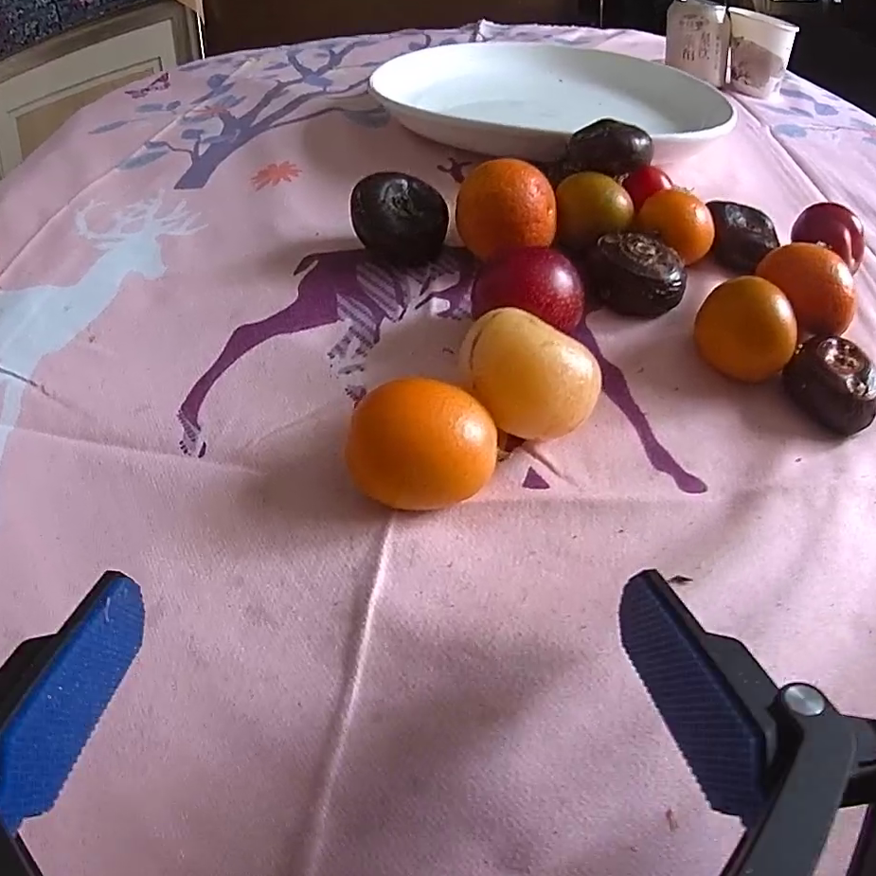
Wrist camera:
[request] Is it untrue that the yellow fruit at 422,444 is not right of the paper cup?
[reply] no
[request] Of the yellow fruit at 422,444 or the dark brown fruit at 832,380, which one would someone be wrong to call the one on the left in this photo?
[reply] the dark brown fruit
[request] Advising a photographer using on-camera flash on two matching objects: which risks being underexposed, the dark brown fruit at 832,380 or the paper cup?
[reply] the paper cup
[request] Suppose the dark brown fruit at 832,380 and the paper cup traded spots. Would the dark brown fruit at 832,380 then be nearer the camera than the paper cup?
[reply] no
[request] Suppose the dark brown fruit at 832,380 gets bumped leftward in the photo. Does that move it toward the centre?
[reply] yes
